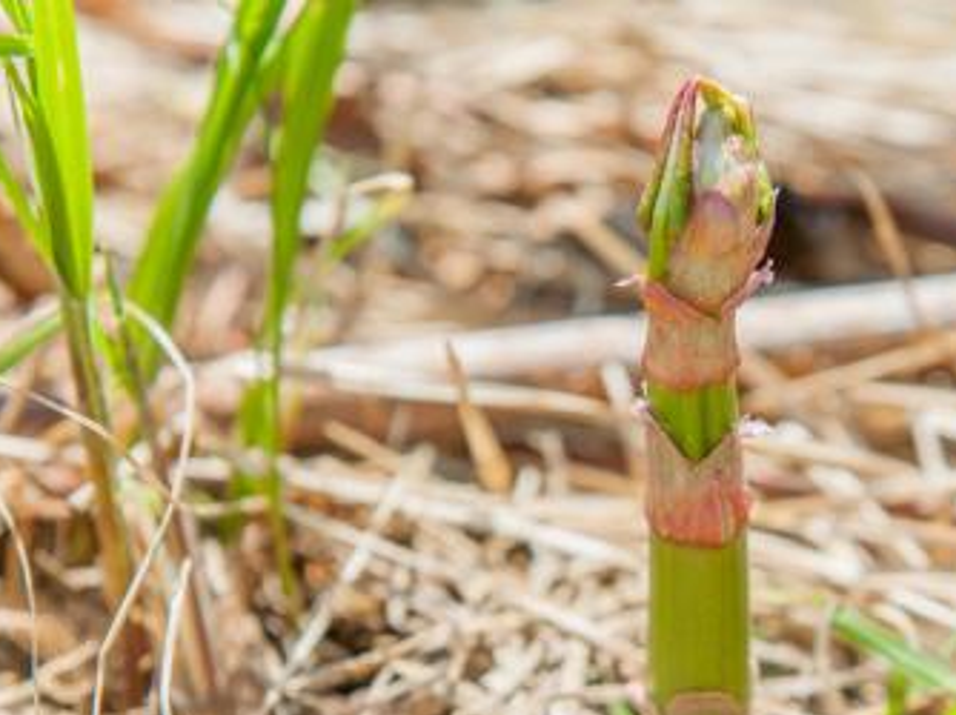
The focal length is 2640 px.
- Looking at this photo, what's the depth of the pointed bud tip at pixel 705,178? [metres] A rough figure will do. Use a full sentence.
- The pointed bud tip at pixel 705,178 lies at roughly 0.33 m from the camera.
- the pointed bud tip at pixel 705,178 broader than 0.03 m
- Nope.
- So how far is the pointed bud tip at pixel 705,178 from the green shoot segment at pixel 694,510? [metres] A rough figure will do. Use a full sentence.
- From the pointed bud tip at pixel 705,178 to the green shoot segment at pixel 694,510 it is 0.05 m.
